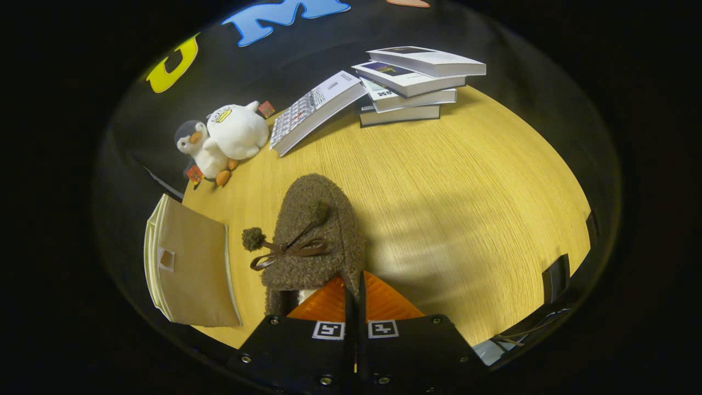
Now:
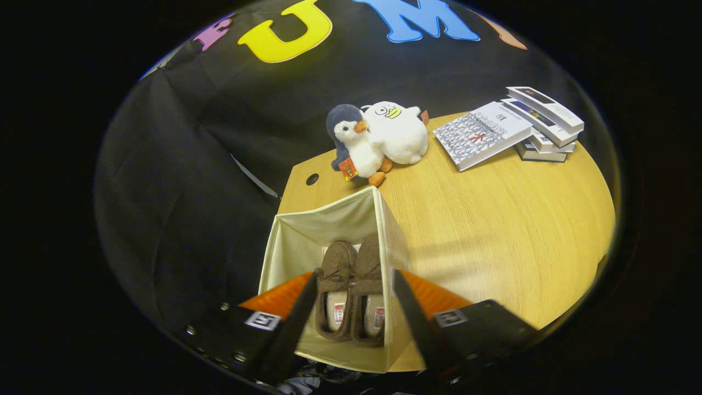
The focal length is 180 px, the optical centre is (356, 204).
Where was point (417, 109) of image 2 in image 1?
[255, 104]
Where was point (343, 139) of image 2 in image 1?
[186, 152]
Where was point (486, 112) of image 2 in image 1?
[324, 84]
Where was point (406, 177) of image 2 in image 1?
[243, 171]
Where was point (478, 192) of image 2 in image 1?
[289, 176]
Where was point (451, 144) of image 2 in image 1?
[277, 129]
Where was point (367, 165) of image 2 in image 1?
[208, 168]
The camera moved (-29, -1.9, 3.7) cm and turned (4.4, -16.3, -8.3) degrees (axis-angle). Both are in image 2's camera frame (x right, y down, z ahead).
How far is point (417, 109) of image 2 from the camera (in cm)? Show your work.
In image 1: (255, 104)
Lens distortion: too large to triangulate
Depth by eye ~ 41.7 cm
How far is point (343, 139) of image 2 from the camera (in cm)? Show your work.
In image 1: (186, 152)
Lens distortion: too large to triangulate
Depth by eye ~ 38.0 cm
